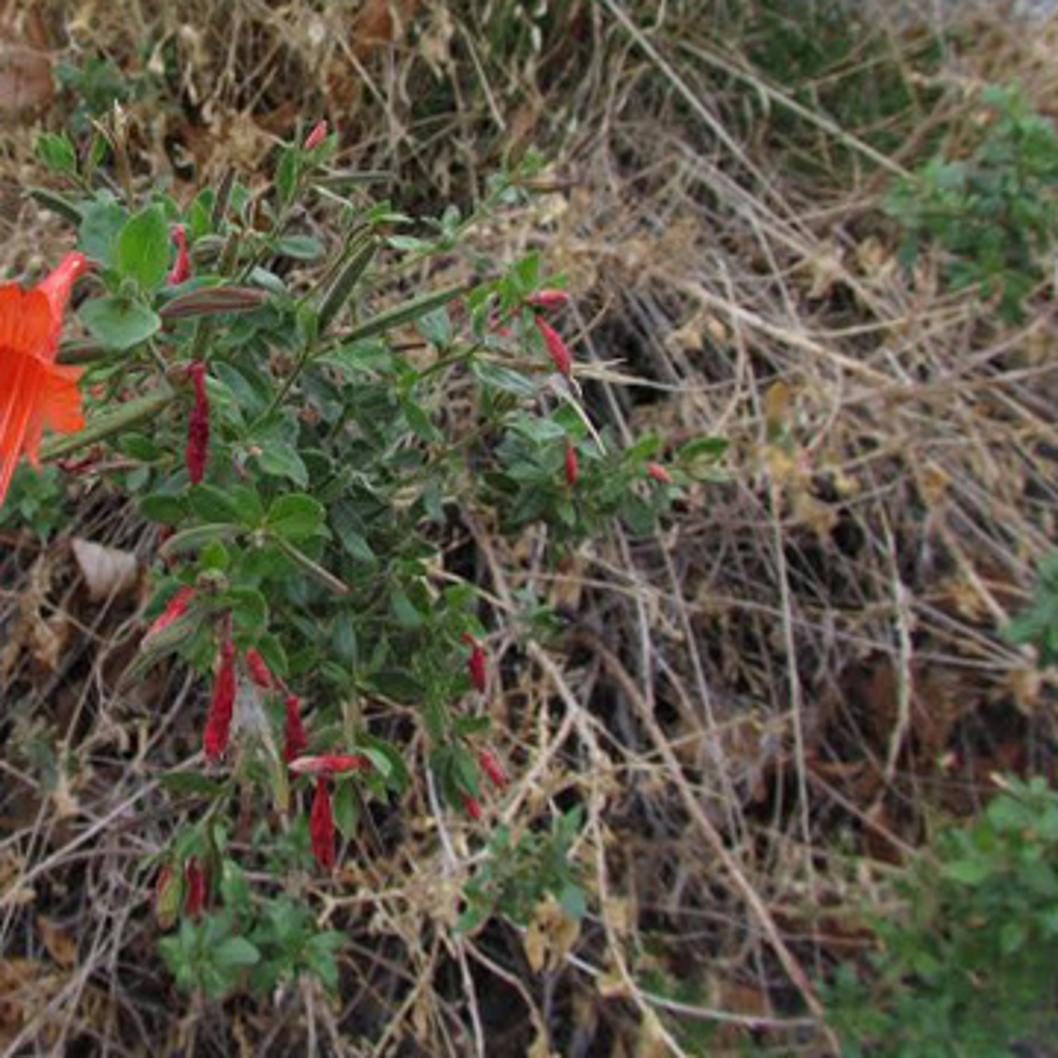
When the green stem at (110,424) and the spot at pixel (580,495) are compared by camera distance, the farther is the spot at pixel (580,495).
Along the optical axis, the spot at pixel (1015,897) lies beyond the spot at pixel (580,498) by six centimetres.
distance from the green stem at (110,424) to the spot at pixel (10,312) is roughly two centimetres
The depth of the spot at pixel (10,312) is twenty-three centimetres.
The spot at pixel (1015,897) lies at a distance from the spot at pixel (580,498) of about fourteen centimetres.
